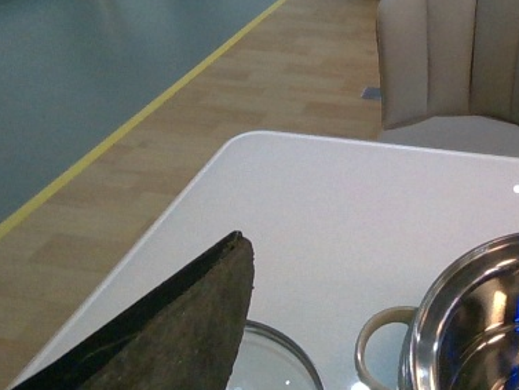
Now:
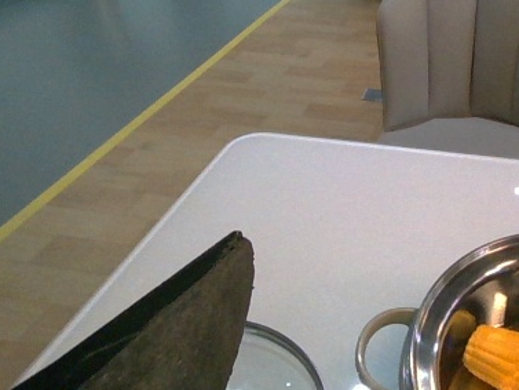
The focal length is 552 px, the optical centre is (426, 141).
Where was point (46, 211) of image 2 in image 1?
[44, 209]
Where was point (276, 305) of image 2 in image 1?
[275, 304]
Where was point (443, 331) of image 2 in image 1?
[443, 330]
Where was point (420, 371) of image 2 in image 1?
[420, 370]
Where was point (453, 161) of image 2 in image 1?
[453, 160]
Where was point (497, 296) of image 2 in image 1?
[497, 295]
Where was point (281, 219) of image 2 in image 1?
[280, 218]
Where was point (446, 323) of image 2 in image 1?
[446, 321]
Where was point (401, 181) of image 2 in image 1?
[400, 179]
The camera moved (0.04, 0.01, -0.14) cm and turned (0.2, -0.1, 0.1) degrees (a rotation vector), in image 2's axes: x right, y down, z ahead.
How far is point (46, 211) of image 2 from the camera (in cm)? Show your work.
Same point in image 1: (44, 209)
Lens distortion: small
Without the rotation = (44, 209) rotated by (-0.2, 0.1, -0.1) degrees = (45, 212)
Shift in x = 45 - 46 = -1 px, too small to triangulate
Depth by eye ≈ 185.7 cm
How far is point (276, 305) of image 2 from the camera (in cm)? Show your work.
Same point in image 1: (275, 304)
Lens distortion: small
Without the rotation = (275, 304) rotated by (-0.2, 0.1, -0.1) degrees = (276, 306)
Shift in y = 306 - 305 = 1 px, too small to triangulate
Depth by eye ≈ 56.0 cm
